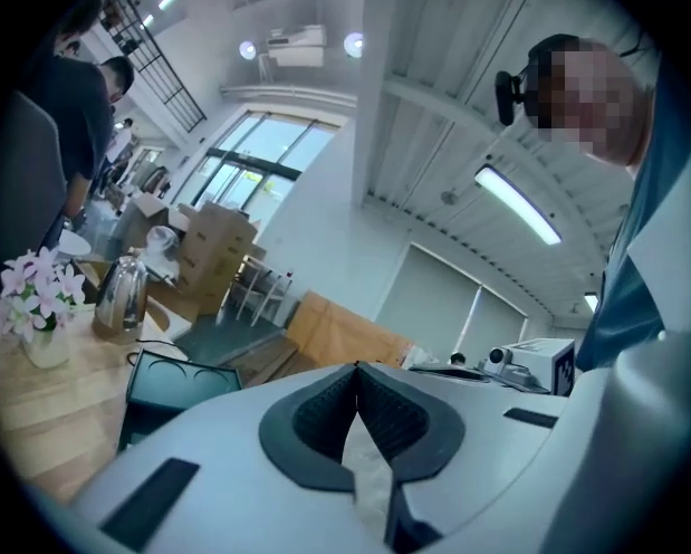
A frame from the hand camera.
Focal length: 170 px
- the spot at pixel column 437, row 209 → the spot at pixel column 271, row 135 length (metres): 4.19
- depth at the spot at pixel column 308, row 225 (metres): 2.69
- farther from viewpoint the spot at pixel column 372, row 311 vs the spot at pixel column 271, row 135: spot at pixel column 271, row 135
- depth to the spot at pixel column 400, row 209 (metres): 2.73
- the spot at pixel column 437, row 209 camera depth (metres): 2.25
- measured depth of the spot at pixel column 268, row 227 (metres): 2.63
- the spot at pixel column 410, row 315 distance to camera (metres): 2.73
